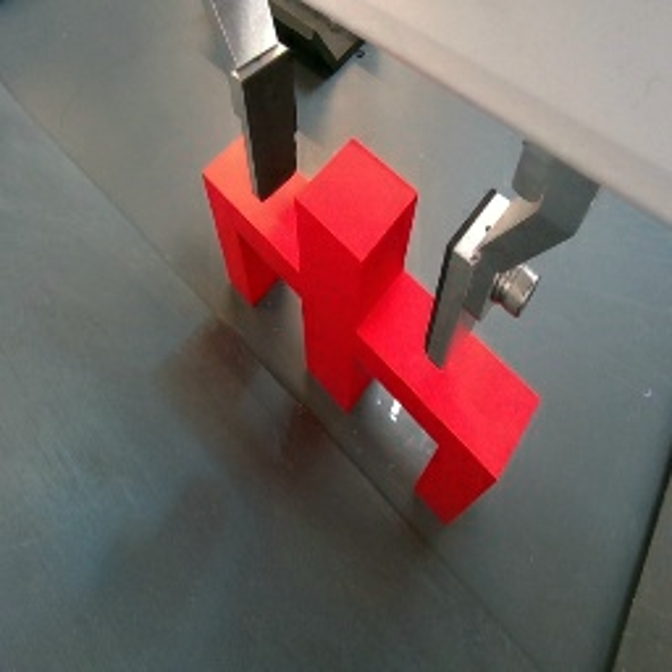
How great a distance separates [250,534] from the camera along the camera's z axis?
7.38 inches

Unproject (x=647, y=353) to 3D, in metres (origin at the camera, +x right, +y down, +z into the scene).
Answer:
(0.180, 0.007, 0.229)

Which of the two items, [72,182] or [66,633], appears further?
[72,182]

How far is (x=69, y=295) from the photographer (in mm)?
229

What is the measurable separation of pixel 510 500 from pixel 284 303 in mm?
143

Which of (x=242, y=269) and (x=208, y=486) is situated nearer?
(x=208, y=486)

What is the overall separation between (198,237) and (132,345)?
68mm

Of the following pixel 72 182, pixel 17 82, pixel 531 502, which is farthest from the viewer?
pixel 17 82

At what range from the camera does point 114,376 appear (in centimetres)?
21.4

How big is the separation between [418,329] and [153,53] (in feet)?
0.96

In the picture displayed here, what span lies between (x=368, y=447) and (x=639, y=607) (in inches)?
4.95

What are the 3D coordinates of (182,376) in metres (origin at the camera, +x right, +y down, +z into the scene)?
(-0.077, 0.016, 0.215)

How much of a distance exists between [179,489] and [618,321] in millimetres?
251

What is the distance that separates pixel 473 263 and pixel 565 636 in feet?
0.49

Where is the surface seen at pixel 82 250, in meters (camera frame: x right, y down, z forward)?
(-0.144, -0.037, 0.238)

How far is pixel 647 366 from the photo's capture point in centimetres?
22.6

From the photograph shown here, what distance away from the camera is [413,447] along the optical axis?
0.21 metres

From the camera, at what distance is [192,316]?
227 millimetres

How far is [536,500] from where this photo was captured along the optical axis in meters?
0.20

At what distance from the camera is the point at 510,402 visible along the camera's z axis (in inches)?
5.75

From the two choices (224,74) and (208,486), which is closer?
(208,486)

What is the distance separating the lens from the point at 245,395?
211 millimetres

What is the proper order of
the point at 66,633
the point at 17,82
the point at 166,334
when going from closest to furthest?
the point at 66,633 < the point at 166,334 < the point at 17,82
